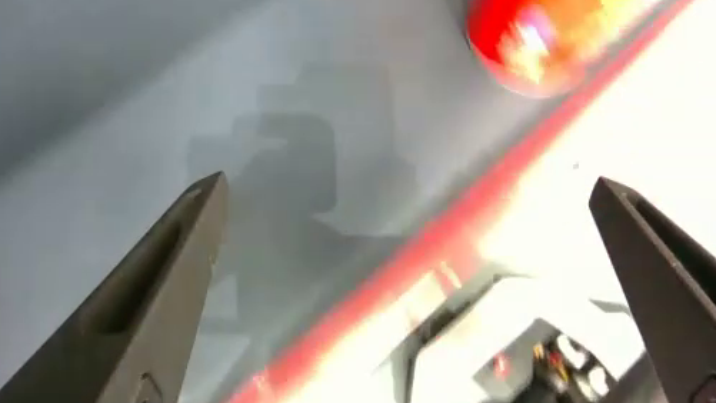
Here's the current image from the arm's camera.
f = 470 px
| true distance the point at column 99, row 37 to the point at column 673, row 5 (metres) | 0.31 |
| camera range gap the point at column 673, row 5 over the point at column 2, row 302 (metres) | 0.04 |
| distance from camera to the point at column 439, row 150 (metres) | 0.23 |
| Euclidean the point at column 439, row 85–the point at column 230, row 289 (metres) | 0.14 |
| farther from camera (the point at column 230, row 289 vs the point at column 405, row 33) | point at column 405, row 33 |
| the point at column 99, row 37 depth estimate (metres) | 0.24 |
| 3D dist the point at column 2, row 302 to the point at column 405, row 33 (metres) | 0.23 |
